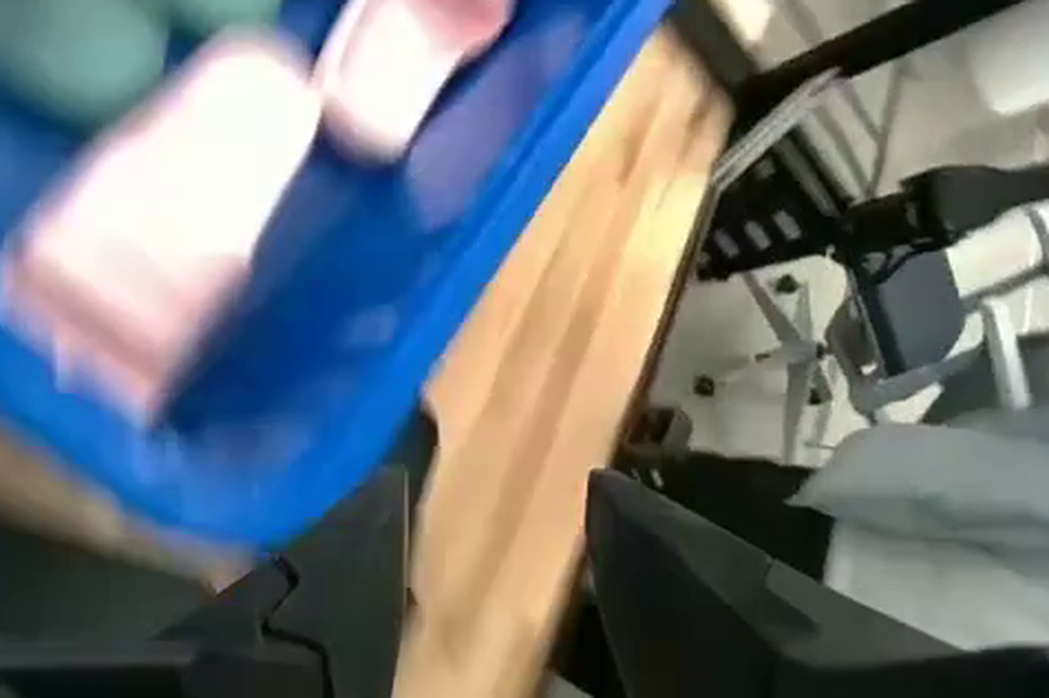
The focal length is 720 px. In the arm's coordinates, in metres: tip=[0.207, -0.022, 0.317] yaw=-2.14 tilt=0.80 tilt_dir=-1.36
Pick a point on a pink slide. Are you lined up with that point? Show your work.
Pink slide: pixel (179, 241)
Spot straight below the gripper: (212, 501)
Offset right in the picture ≈ 0.022 m (measured parallel to the ground, though from here the point appears left of the landing spot)
Offset up in the picture ≈ 0.128 m
Picture right, in the arm's axes = (cos(yaw), sin(yaw)) = (cos(-2.14), sin(-2.14)) = (-0.539, -0.842)
Picture up, in the arm's axes = (-sin(yaw), cos(yaw)) = (0.842, -0.539)
Move = offset right × picture right + offset up × picture up = 0.022 × (-0.539, -0.842) + 0.128 × (0.842, -0.539) = (0.096, -0.088) m
Goal = tip + move = (0.207, -0.022) + (0.096, -0.088) = (0.303, -0.110) m
Distance to move = √(0.096² + (-0.088)²) = 0.130 m
Lined up (within 0.02 m)? 0.130 ≥ 0.02, so no
